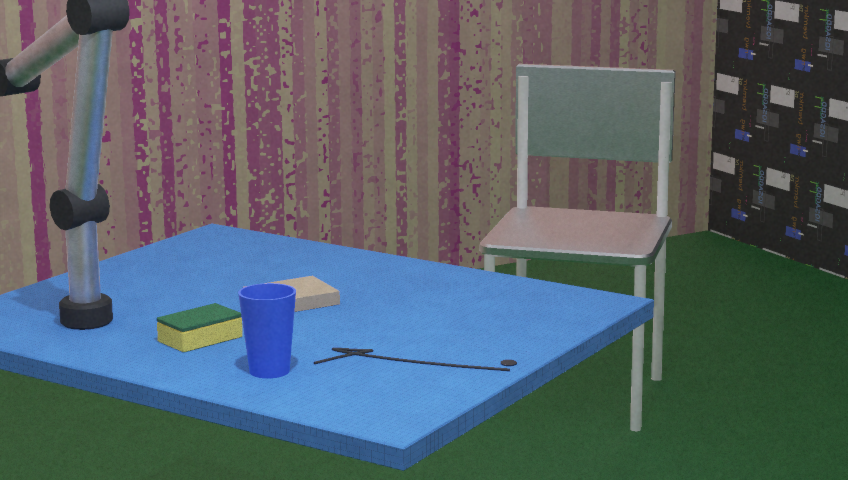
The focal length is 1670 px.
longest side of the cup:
12 cm
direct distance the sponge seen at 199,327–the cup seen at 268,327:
17 cm
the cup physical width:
6 cm
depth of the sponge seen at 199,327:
225 cm
